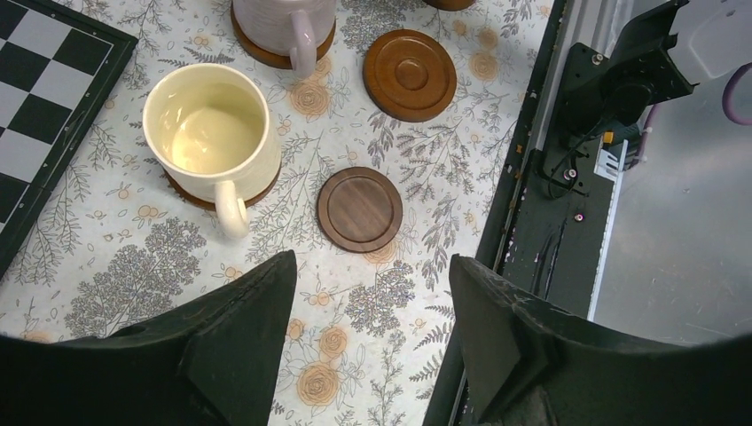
Give the straight-line distance between the white mug near (x=212, y=142) and the tool tip.
a. 276 mm b. 1293 mm c. 597 mm d. 128 mm
a
The gripper must shift which way to line up with the coaster near (x=358, y=209), left or right?
a. left b. right
a
The coaster near (x=358, y=209) — how far ahead of the fingertips along the approach axis?
a. 94 mm b. 178 mm
b
